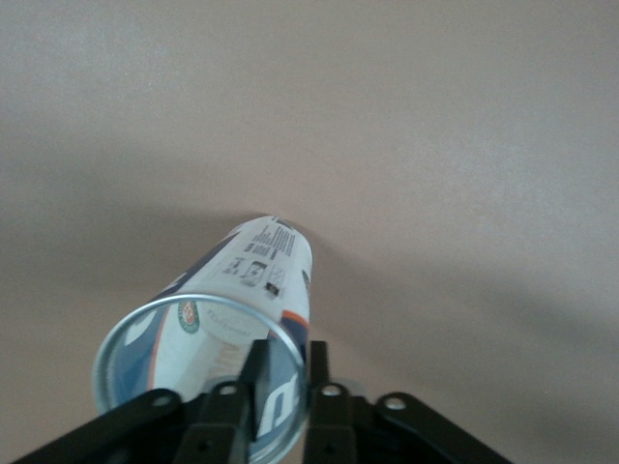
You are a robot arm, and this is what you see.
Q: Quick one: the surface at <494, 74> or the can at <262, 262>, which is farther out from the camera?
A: surface at <494, 74>
